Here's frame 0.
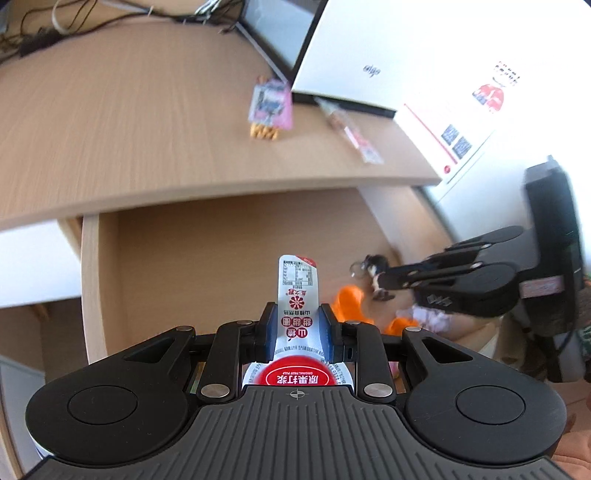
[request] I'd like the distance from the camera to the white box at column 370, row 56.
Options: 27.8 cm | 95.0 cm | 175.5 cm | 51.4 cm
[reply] 27.8 cm
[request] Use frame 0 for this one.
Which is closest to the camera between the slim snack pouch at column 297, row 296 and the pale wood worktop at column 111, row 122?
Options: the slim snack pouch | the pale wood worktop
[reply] the slim snack pouch
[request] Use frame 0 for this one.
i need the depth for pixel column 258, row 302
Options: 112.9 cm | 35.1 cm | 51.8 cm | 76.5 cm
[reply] 35.1 cm
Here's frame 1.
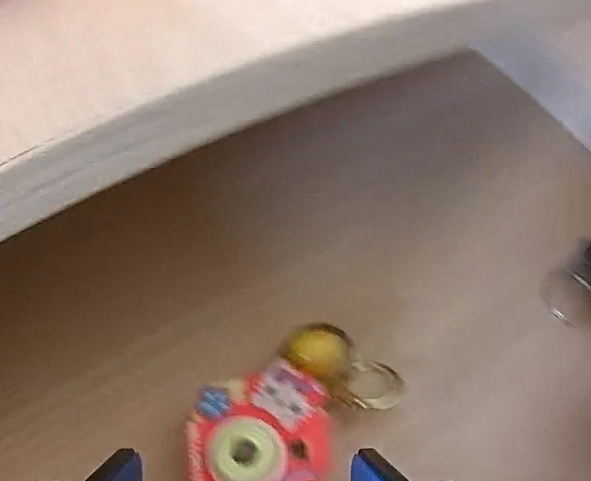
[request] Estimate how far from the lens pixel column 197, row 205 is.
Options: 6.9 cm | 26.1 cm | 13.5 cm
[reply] 26.1 cm
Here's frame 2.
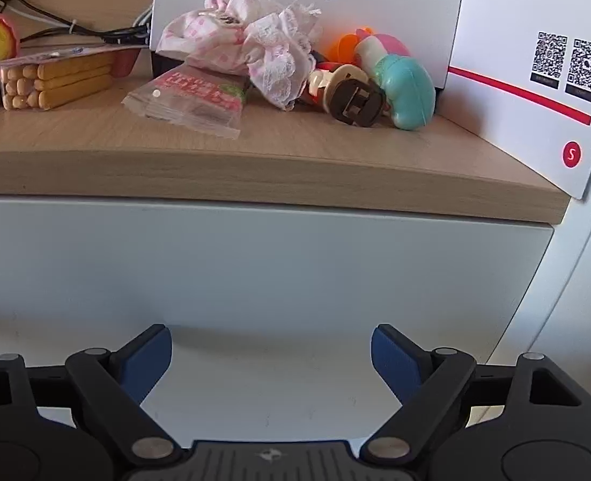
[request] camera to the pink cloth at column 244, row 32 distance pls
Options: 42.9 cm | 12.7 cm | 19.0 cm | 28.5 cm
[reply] 19.0 cm
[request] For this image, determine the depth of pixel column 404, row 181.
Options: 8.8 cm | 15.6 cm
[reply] 15.6 cm
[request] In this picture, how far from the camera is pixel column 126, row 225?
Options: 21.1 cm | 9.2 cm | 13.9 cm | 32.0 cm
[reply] 13.9 cm
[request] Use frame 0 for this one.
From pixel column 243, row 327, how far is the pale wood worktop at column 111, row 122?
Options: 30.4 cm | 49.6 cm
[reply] 30.4 cm
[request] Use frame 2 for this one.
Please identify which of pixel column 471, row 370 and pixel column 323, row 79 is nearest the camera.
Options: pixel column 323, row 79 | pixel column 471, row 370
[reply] pixel column 471, row 370
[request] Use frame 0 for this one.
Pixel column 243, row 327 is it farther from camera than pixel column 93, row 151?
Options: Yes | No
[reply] No
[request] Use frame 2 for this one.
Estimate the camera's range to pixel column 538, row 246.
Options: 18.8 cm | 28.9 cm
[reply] 18.8 cm
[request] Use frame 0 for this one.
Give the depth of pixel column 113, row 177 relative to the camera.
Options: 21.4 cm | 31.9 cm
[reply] 21.4 cm
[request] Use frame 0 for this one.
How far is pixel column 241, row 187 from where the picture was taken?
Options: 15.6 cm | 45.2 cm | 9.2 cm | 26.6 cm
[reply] 26.6 cm
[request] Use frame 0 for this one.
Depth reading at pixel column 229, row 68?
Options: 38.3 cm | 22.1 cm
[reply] 38.3 cm
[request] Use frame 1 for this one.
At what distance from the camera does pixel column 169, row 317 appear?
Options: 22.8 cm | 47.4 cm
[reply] 22.8 cm
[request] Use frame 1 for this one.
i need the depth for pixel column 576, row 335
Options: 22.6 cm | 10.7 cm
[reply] 22.6 cm
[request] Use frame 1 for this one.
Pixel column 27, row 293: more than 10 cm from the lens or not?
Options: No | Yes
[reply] Yes
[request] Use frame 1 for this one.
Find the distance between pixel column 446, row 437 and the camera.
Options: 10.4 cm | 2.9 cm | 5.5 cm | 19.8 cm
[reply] 19.8 cm
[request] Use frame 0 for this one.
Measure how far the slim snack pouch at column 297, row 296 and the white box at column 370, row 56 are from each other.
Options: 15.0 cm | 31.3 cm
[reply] 31.3 cm
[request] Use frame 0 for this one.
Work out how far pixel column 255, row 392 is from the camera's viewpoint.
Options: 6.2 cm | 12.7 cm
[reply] 6.2 cm
